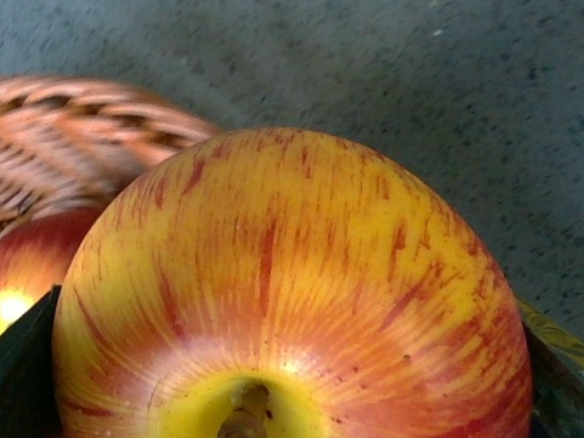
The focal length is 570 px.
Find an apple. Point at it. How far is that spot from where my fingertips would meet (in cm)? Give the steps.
Where the fingertips would meet: pixel (271, 306), depth ≈ 10.2 cm
Apple: pixel (289, 341), depth ≈ 6.9 cm
Forward = object depth - fingertip depth = 6.9 - 10.2 = -3.3 cm
Right of the fingertips ≈ -0.1 cm
Down from the fingertips ≈ -0.2 cm
Straight-line distance = sqrt(forward^2 + right^2 + down^2) = sqrt((-3.3)^2 + (-0.1)^2 + (-0.2)^2) = 3.3 cm
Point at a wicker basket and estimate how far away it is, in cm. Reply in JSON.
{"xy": [0, 152], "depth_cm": 21.3}
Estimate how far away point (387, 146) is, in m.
0.221
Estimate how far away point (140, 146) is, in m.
0.177
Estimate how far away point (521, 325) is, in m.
0.078
